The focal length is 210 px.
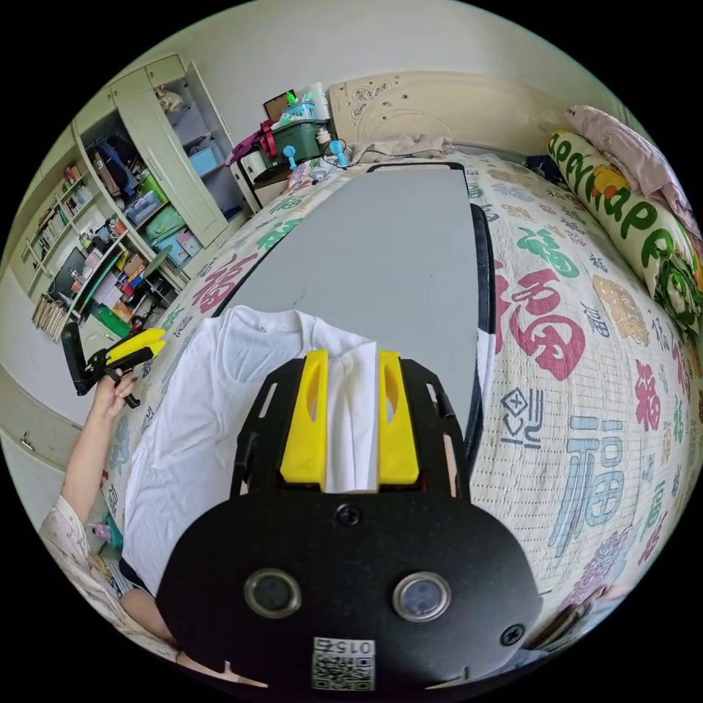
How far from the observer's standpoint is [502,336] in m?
0.325

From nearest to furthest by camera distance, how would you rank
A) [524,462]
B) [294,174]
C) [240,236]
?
[524,462]
[240,236]
[294,174]

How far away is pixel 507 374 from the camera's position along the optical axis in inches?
11.42

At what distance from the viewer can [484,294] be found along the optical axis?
1.175 feet

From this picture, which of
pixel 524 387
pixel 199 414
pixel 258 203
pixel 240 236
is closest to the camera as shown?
pixel 524 387

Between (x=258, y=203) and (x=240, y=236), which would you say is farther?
(x=258, y=203)

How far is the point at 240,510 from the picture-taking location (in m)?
0.044

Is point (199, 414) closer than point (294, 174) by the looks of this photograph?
Yes

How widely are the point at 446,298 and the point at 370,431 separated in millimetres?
283

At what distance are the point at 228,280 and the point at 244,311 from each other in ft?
1.181

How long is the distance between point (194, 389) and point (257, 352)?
21.1cm

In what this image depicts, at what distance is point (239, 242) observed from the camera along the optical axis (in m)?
0.905

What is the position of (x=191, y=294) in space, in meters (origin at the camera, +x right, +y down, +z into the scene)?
(-0.755, -0.299, 0.775)

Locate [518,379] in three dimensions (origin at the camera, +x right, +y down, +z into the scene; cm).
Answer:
(28.0, 3.6, 28.1)

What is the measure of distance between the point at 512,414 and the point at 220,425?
529 millimetres

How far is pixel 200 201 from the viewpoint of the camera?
209.3cm

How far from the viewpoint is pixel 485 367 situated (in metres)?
0.296

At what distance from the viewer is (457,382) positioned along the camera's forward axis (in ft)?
0.951

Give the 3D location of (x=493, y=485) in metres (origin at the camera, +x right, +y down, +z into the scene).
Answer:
(0.203, 0.181, 0.222)

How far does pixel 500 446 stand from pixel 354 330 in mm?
314

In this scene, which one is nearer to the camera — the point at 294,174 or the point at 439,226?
the point at 439,226

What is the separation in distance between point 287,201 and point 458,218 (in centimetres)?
112.1

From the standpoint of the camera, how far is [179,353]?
0.553m
